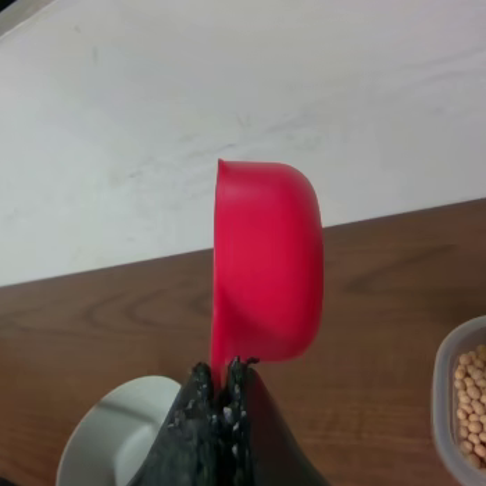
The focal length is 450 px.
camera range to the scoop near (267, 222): 10 cm
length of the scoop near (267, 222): 5 cm
